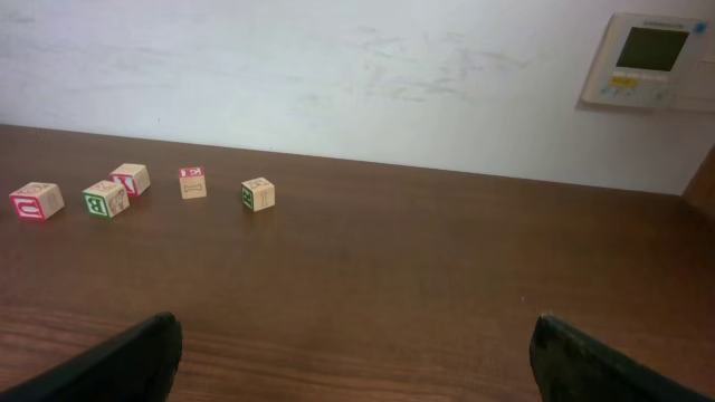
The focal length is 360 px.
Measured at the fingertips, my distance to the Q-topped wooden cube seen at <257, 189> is 0.375 m.
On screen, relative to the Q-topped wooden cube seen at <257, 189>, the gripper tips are lower.
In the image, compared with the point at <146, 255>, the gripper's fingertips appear lower.
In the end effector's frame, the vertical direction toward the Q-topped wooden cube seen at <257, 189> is down.
